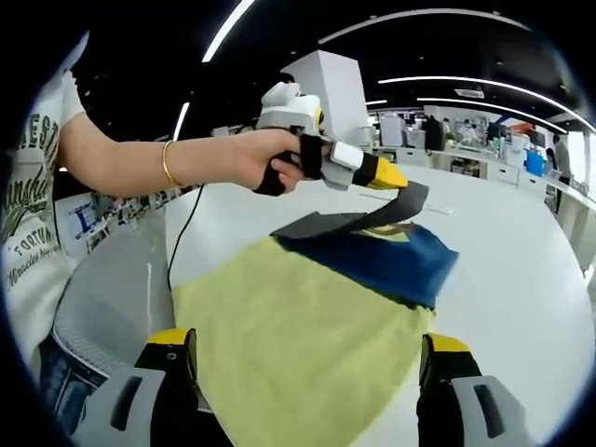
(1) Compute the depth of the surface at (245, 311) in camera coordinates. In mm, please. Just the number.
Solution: 247
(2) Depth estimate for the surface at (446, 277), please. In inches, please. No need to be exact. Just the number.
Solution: 9
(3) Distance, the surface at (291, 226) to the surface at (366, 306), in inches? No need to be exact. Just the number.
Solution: 11
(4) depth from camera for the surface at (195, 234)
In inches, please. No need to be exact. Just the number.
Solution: 21
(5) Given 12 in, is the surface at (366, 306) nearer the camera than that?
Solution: Yes.
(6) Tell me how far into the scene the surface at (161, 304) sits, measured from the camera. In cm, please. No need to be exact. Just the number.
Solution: 28
